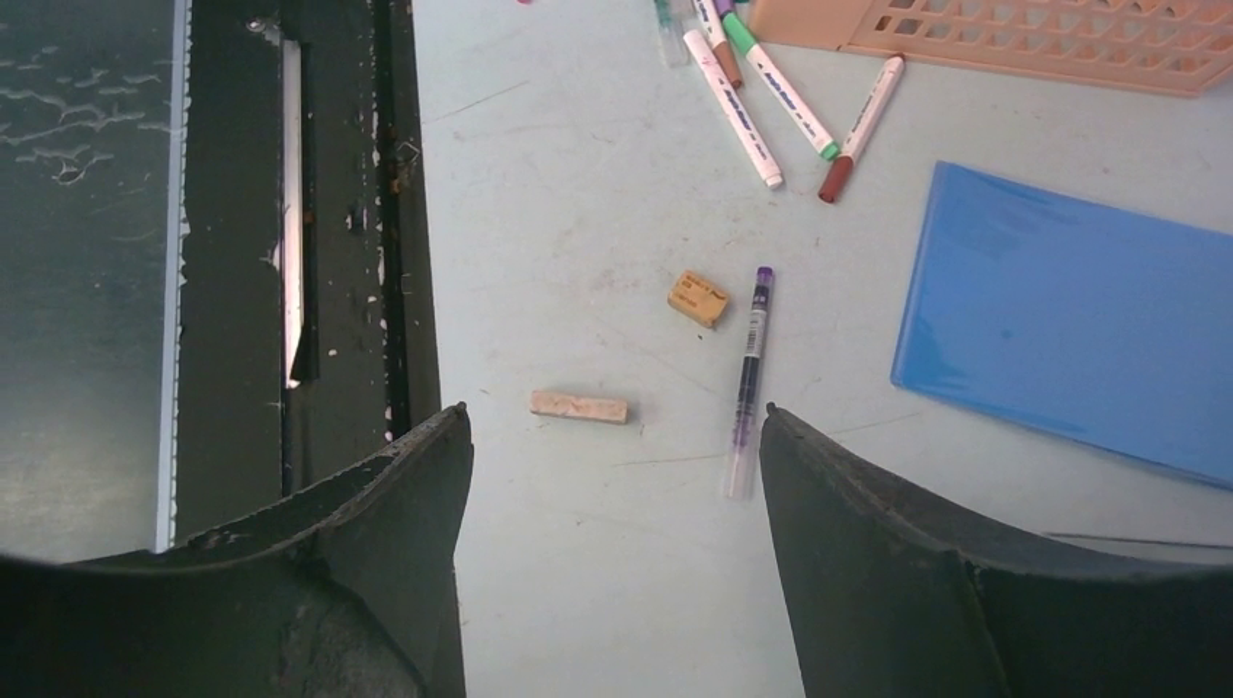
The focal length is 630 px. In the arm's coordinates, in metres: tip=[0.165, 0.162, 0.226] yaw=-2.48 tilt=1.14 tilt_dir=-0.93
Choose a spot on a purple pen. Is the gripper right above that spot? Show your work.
Purple pen: at (737, 486)
Spot straight below the gripper: (599, 472)
Gap right in the image ≈ 0.079 m
Gap up in the image ≈ -0.007 m
Image right, in the arm's axes = (cos(yaw), sin(yaw)) = (cos(-2.48), sin(-2.48)) = (-0.789, -0.614)
Image up, in the arm's axes = (-sin(yaw), cos(yaw)) = (0.614, -0.789)
Move = gap right × image right + gap up × image up = 0.079 × (-0.789, -0.614) + (-0.007) × (0.614, -0.789) = (-0.067, -0.043) m
Target = tip + move = (0.165, 0.162) + (-0.067, -0.043) = (0.098, 0.119) m
Distance to move = √((-0.067)² + (-0.043)²) = 0.080 m
Lined up (within 0.02 m)? 0.080 ≥ 0.02, so no
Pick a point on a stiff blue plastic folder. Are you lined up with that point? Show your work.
Stiff blue plastic folder: at (1067, 327)
Spot straight below the gripper: (599, 472)
Gap right in the image ≈ 0.292 m
Gap up in the image ≈ 0.088 m
Image right, in the arm's axes = (cos(yaw), sin(yaw)) = (cos(-2.48), sin(-2.48)) = (-0.789, -0.614)
Image up, in the arm's axes = (-sin(yaw), cos(yaw)) = (0.614, -0.789)
Move = gap right × image right + gap up × image up = 0.292 × (-0.789, -0.614) + 0.088 × (0.614, -0.789) = (-0.176, -0.249) m
Target = tip + move = (0.165, 0.162) + (-0.176, -0.249) = (-0.011, -0.087) m
Distance to move = √((-0.176)² + (-0.249)²) = 0.305 m
Lined up (within 0.02 m)? 0.305 ≥ 0.02, so no
